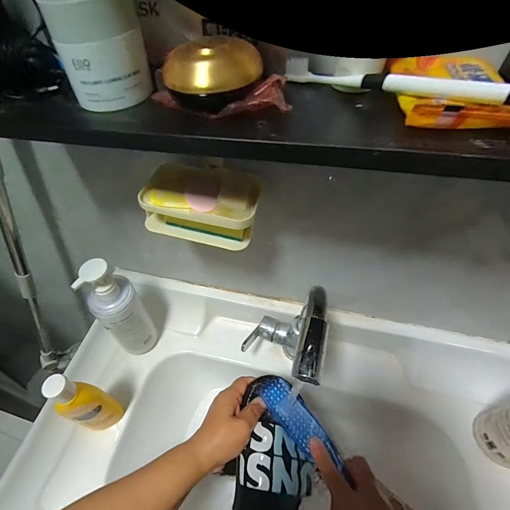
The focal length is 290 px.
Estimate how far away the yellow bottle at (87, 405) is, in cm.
45.6
